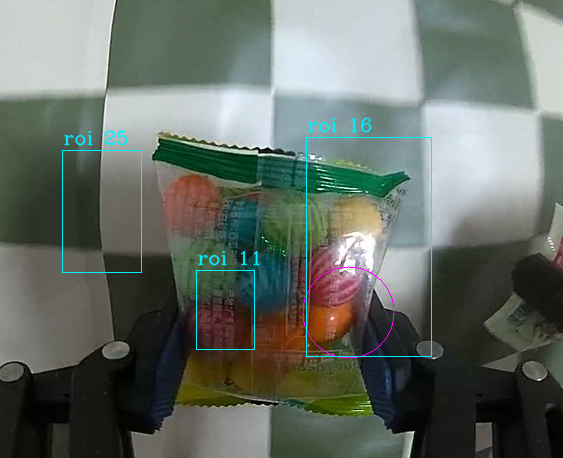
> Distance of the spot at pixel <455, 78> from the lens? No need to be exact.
6 in
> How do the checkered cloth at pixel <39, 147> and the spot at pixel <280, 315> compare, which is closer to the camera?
the spot at pixel <280, 315>
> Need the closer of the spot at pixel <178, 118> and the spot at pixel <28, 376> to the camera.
the spot at pixel <28, 376>
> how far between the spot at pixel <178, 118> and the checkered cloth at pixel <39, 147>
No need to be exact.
3 in
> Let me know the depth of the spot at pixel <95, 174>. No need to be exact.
6 in
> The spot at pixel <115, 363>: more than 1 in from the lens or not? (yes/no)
yes
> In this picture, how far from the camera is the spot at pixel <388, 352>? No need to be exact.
3 in
